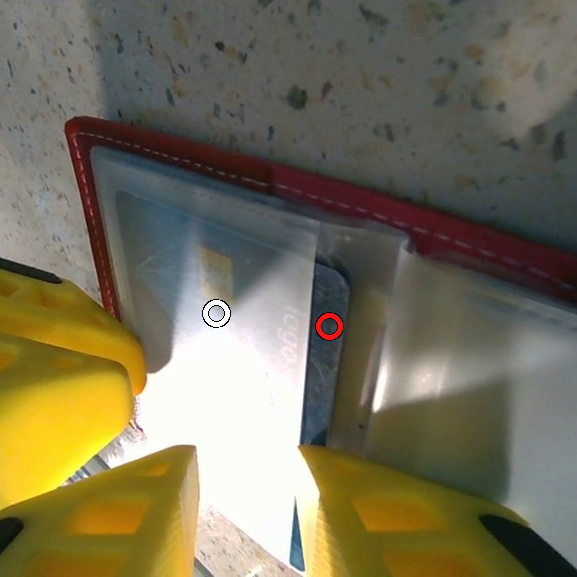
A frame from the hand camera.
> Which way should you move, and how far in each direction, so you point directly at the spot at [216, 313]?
0.2 in to the left; 1.1 in up
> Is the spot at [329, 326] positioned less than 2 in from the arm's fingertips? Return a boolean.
True
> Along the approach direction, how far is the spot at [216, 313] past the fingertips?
0.5 in
